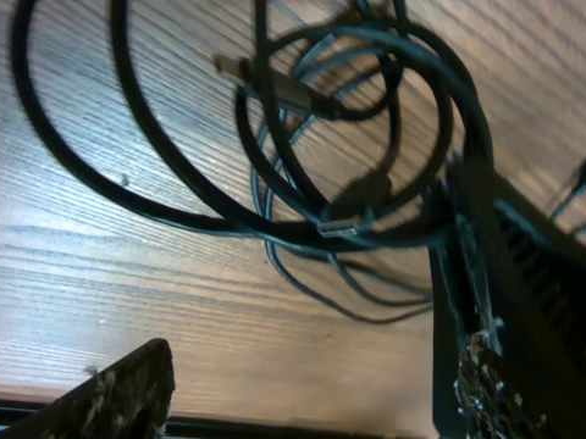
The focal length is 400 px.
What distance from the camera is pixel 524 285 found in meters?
0.102

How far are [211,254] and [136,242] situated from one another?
0.044m

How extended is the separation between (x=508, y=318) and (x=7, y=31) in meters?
0.198

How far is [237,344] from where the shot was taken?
0.320 meters

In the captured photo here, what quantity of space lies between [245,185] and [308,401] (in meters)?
0.286

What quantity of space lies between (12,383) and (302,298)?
22.8cm

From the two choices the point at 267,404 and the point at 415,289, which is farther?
the point at 267,404

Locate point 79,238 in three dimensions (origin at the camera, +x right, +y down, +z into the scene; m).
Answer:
(-0.118, 0.011, 0.227)

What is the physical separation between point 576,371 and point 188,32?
17.5 cm

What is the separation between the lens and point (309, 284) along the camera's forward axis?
0.930 ft

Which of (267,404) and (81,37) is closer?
(81,37)

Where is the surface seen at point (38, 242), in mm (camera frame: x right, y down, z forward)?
(-139, 12, 225)

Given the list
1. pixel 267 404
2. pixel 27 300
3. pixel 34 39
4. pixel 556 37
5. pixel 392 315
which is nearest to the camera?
pixel 34 39

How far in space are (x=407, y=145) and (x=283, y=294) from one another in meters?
0.137

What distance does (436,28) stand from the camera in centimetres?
17.5

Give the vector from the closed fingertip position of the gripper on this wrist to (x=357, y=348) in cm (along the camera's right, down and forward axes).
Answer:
(5.3, 8.2, 25.8)

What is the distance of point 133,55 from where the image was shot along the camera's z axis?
0.550ft

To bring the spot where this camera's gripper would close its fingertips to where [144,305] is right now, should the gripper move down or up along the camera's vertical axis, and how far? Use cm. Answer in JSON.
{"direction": "down", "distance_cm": 2.4}

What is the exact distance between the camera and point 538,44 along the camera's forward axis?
0.186 m

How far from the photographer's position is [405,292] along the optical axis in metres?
0.307

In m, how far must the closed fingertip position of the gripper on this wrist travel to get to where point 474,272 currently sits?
0.049

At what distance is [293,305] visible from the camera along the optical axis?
297 mm

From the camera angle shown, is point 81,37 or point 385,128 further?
point 385,128

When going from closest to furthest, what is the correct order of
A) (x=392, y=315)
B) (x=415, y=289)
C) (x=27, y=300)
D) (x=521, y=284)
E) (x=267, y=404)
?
(x=521, y=284) → (x=27, y=300) → (x=415, y=289) → (x=392, y=315) → (x=267, y=404)

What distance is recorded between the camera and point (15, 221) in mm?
214

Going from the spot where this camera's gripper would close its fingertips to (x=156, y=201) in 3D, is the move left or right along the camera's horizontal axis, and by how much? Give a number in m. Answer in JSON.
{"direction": "left", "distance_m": 0.078}

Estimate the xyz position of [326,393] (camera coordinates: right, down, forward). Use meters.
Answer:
(0.035, 0.179, 0.404)
